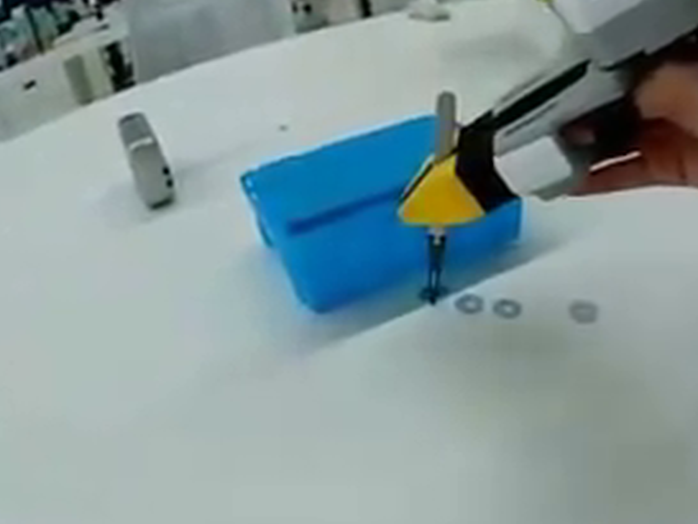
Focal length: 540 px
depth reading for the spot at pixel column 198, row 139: 24.4 inches
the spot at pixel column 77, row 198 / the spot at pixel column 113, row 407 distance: 14.1 inches
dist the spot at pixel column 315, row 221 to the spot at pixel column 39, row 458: 9.8 inches
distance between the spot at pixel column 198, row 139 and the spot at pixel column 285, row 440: 18.4 inches
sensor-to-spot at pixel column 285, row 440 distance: 9.6 inches
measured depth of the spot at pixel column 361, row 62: 31.0 inches
